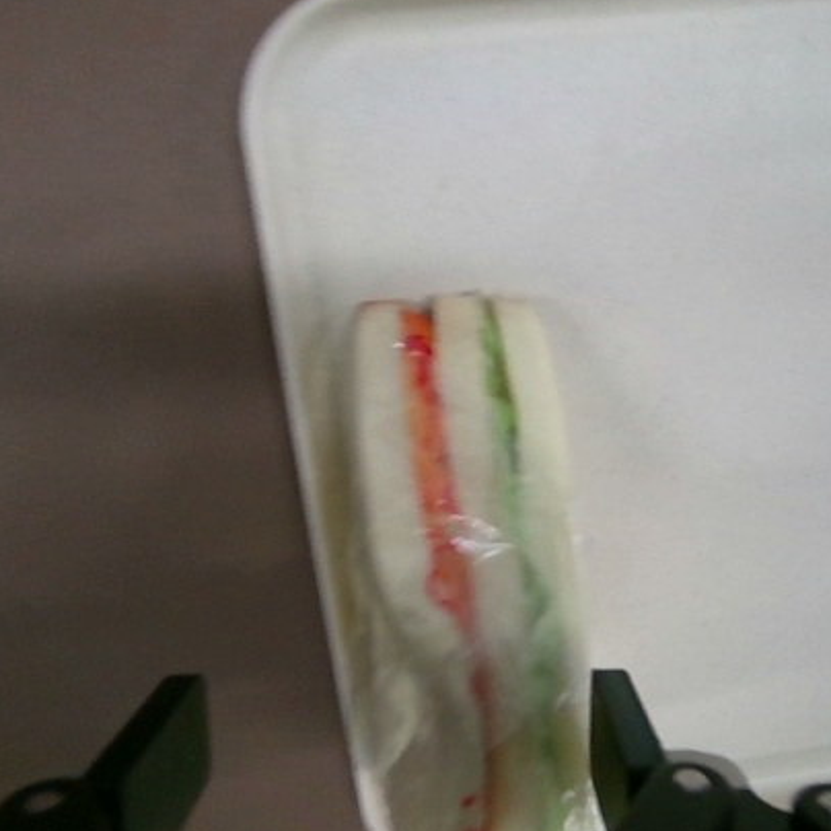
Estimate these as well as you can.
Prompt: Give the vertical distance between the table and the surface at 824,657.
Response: Its height is 0.0 centimetres.

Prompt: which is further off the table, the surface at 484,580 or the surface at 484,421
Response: The surface at 484,580 is higher.

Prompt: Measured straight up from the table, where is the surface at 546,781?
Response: It's 9.8 centimetres up.

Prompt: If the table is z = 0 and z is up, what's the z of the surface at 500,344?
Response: It's 3.3 centimetres up.

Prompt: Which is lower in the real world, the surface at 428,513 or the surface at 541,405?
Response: The surface at 541,405 is lower.

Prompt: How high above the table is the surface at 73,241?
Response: It's 0.0 centimetres up.

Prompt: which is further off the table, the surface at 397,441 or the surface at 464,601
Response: It's the surface at 464,601.

